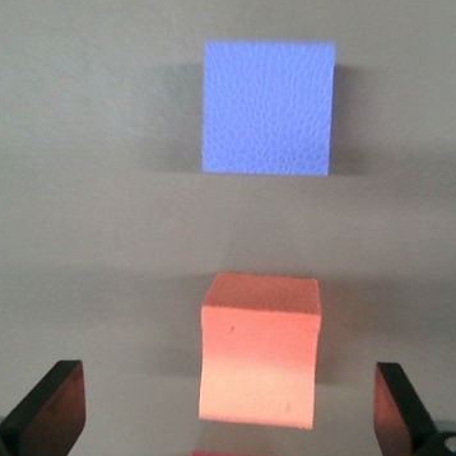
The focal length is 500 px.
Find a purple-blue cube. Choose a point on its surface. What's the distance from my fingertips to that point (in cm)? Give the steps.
Where the fingertips would meet: pixel (229, 390), depth ≈ 16.4 cm
Purple-blue cube: pixel (268, 107), depth ≈ 23.2 cm
Ahead = object depth - fingertip depth = 23.2 - 16.4 = 6.8 cm
Right of the fingertips ≈ 1.4 cm
Down from the fingertips ≈ -10.7 cm
Distance = sqrt(ahead^2 + right^2 + down^2) = sqrt(6.8^2 + 1.4^2 + (-10.7)^2) = 12.8 cm
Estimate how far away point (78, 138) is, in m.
0.298
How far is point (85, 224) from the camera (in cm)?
30.7
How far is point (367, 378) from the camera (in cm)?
31.1
